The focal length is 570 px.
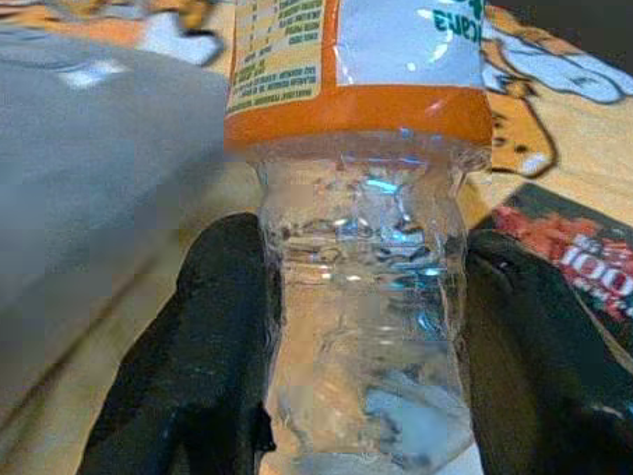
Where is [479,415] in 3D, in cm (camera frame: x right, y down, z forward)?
(2.7, 2.9, 9.5)

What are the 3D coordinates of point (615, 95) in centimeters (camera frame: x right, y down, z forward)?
(30.7, -14.6, 57.3)

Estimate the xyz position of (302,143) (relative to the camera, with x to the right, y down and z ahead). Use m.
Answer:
(-0.002, -0.015, 0.087)

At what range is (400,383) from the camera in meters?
0.10

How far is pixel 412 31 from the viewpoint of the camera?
85 millimetres

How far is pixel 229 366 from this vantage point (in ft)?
0.21

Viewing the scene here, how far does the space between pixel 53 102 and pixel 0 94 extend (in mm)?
18

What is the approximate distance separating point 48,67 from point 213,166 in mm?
80

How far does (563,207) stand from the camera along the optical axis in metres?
0.40

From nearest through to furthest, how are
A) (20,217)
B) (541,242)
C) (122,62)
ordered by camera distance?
(20,217) → (122,62) → (541,242)

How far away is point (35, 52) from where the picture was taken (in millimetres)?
235

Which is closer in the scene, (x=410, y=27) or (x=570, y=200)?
(x=410, y=27)

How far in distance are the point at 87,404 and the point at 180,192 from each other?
0.10 meters

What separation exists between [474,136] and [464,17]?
0.063ft

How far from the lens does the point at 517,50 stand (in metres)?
0.63

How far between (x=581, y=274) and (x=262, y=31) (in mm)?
312

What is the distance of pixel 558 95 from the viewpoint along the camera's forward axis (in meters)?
0.56

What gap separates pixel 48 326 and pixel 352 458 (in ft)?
0.42

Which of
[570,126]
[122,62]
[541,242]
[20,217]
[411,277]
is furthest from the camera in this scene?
[570,126]

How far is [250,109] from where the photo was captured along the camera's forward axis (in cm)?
9.4

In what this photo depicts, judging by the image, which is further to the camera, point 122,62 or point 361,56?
point 122,62

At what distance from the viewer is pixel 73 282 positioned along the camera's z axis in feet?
0.65

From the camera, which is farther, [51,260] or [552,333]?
[51,260]
